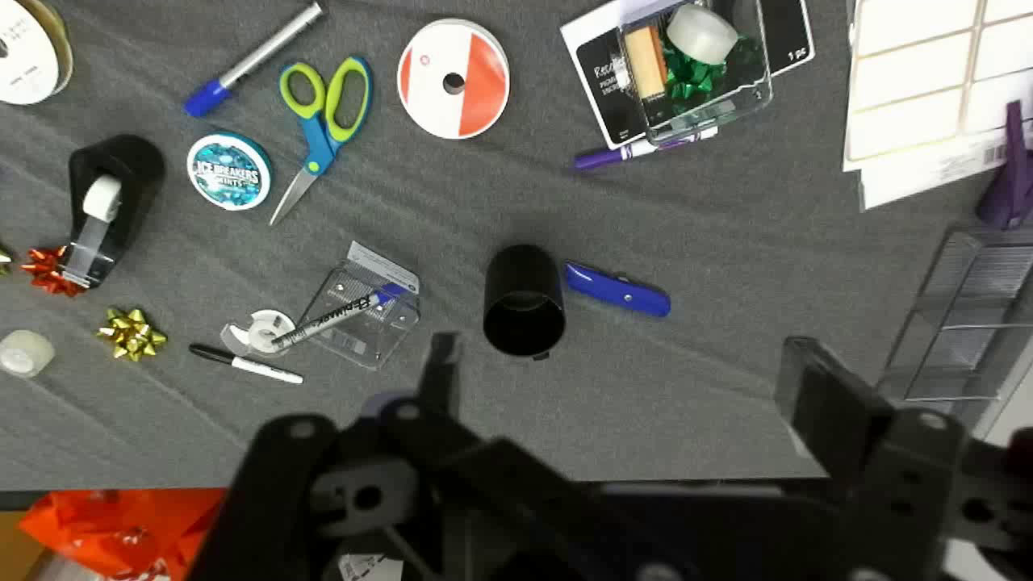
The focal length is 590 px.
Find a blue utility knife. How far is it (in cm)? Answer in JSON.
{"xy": [617, 289], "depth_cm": 66.7}
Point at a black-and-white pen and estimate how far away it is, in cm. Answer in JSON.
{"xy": [251, 367], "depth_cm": 73.3}
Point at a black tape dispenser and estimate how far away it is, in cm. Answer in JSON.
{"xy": [128, 185], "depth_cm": 54.5}
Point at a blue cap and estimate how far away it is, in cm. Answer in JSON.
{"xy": [390, 292], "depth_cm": 64.8}
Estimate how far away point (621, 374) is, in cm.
76.4
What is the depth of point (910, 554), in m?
0.073
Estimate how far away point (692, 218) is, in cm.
63.5
